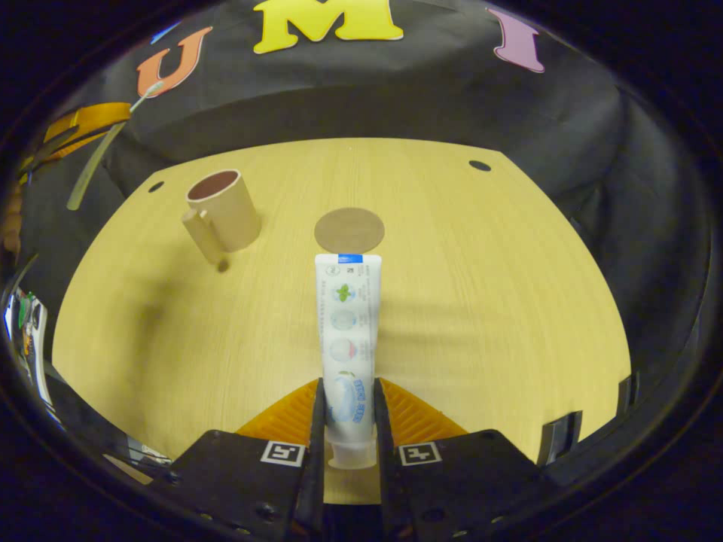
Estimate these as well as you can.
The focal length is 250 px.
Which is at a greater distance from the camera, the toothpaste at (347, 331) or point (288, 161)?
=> Point (288, 161) is further.
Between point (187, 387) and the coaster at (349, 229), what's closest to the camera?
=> Point (187, 387), by the look of it.
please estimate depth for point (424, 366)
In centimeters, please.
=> 20.4 cm or so.
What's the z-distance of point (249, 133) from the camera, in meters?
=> I'd say 0.504 m.
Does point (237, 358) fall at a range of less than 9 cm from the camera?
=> No.
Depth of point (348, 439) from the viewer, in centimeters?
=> Approximately 10.5 cm.
